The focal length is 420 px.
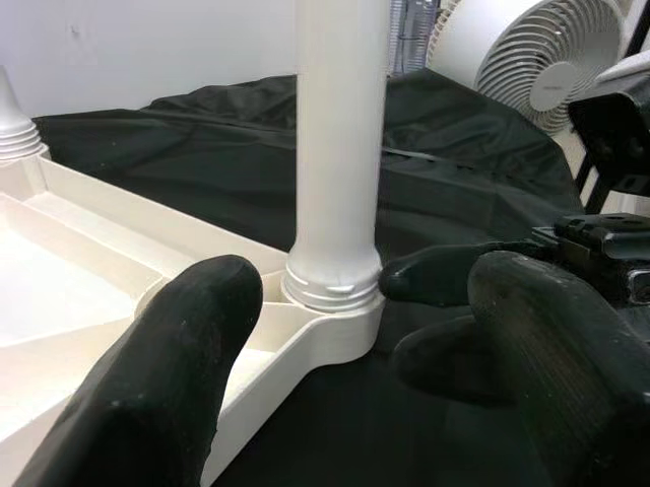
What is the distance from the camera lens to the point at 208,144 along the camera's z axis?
1.565 feet

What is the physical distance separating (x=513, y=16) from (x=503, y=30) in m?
0.021

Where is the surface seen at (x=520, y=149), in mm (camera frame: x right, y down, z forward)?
(247, -119, 527)

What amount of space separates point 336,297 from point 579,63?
617mm

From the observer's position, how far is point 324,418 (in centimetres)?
18.6

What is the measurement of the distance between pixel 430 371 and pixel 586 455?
3.30 inches

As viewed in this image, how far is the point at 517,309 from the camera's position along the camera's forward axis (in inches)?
3.09

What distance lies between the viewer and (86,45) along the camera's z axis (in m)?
0.517

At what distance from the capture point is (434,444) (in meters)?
0.172

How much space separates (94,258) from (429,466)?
236mm

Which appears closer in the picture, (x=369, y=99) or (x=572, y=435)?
(x=572, y=435)

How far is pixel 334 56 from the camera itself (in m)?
0.164

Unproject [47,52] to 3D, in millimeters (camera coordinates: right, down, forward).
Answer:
(-331, -223, 481)

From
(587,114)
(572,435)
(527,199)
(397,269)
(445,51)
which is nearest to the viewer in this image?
(572,435)

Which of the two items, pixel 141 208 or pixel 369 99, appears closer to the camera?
pixel 369 99

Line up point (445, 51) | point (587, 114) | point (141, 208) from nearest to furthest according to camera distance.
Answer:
point (587, 114) → point (141, 208) → point (445, 51)

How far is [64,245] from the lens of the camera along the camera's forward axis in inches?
11.31

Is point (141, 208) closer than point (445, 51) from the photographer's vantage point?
Yes

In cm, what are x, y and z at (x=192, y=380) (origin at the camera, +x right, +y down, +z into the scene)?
(-2.1, 2.1, 6.2)

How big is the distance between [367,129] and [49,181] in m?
0.310

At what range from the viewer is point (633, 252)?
0.460ft

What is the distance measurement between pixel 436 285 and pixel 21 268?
10.78 inches

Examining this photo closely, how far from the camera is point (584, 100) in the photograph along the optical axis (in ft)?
0.507
